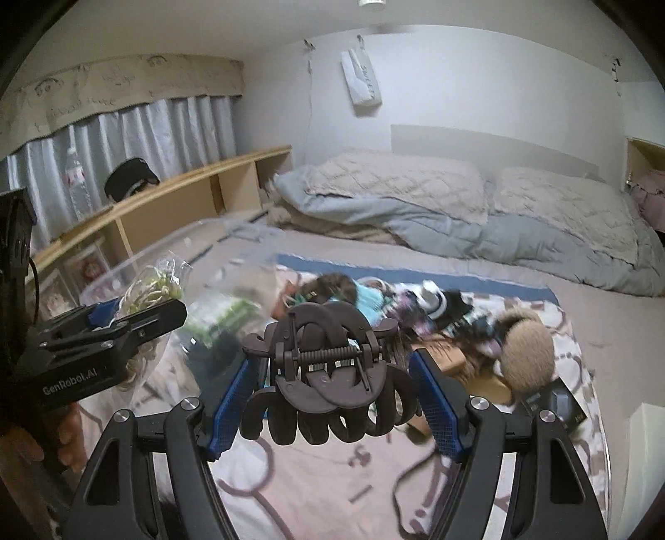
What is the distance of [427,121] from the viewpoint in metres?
0.980

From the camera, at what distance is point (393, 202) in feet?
2.674

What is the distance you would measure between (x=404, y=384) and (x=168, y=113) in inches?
52.42

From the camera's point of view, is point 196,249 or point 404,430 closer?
point 404,430

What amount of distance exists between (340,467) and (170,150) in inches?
50.26

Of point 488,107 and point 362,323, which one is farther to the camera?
point 488,107

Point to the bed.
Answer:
(602, 324)

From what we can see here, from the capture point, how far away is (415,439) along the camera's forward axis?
0.307 metres

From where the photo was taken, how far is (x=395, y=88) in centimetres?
93.2

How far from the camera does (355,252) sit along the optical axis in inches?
32.74

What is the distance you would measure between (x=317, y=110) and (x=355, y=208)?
2.394 feet

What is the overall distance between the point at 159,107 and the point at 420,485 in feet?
4.789

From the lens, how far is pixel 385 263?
755mm

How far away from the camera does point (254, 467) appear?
279 mm

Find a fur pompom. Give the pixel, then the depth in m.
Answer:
[525,349], 0.299 m

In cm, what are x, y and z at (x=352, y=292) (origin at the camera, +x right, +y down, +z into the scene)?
(3.1, 1.2, 43.8)

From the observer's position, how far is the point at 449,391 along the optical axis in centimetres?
8.2

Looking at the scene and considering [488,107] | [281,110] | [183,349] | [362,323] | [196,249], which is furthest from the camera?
[281,110]

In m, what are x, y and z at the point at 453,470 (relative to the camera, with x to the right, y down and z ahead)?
(0.160, 0.248, 0.250)
